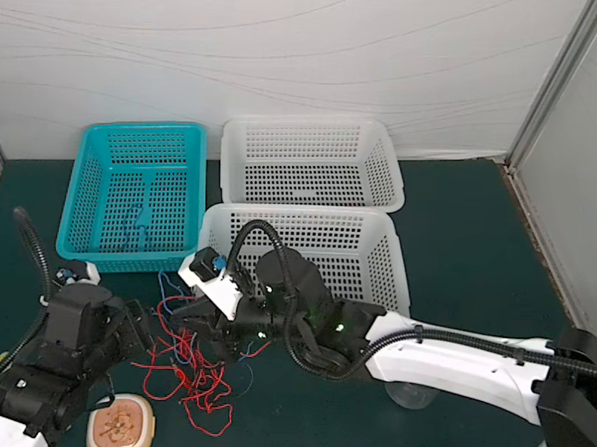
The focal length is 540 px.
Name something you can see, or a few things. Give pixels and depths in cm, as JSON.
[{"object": "white basket", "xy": [342, 163], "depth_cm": 123.3}, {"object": "blue cable in basket", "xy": [153, 219], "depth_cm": 113.4}]
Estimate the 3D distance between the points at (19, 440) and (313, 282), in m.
0.334
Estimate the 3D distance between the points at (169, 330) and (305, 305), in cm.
29.2
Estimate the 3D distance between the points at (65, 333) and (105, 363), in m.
0.091
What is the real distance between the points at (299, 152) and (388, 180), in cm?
22.3
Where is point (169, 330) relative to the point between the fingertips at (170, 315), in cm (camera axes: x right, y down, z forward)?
-1.1, 3.7, 7.0
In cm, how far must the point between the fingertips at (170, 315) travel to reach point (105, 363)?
12.8
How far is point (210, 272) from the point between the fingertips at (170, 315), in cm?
13.5
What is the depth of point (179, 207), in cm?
115.7
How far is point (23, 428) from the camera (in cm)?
51.1
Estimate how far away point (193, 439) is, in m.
0.852
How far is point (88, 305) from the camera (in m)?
0.589
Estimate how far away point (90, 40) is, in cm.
105.7
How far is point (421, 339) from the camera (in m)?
0.560
